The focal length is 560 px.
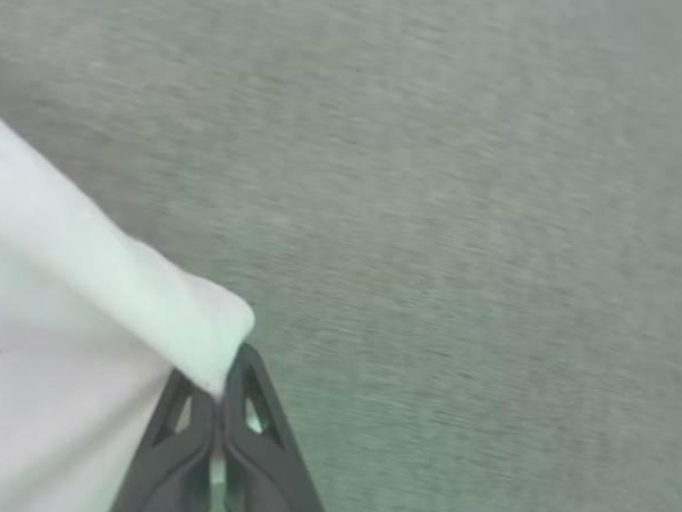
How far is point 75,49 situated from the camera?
0.476ft

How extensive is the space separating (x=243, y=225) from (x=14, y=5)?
90mm

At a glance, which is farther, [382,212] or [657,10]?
[657,10]

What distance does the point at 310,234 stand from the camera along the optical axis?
0.540ft

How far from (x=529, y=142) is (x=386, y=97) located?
0.053 metres

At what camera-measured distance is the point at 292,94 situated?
17.1cm

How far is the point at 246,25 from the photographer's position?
0.557 ft

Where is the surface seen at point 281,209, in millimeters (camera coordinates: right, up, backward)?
(-17, 13, -162)

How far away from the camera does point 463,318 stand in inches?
7.10

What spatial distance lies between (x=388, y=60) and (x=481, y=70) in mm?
35

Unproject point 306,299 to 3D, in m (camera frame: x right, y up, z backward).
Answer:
(-0.010, -0.012, -0.160)

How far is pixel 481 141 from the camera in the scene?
19.7 cm

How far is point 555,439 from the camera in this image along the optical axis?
0.188 m

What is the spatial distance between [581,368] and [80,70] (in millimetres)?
178

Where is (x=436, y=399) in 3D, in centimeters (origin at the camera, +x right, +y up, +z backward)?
(2.6, -4.1, -17.2)

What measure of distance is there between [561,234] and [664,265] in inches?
1.77

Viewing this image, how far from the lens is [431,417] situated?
6.69 inches

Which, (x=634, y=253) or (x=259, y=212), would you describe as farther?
(x=634, y=253)

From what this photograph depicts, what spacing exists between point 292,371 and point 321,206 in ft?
0.160

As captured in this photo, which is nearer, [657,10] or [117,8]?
[117,8]

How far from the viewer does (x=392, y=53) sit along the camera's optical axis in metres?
0.190
